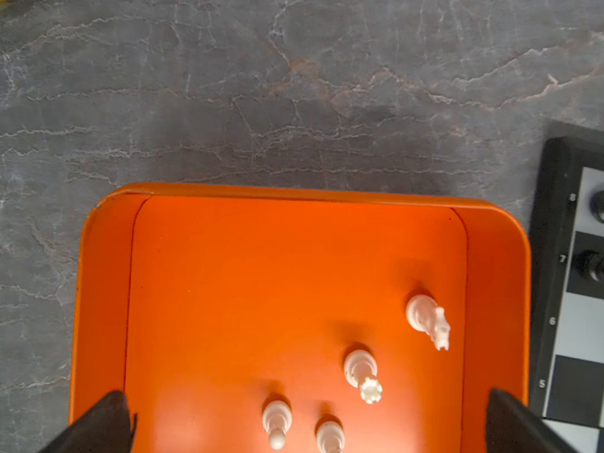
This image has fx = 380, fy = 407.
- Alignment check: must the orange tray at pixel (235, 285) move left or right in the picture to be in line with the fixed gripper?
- right
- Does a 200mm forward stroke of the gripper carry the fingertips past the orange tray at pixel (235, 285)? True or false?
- true
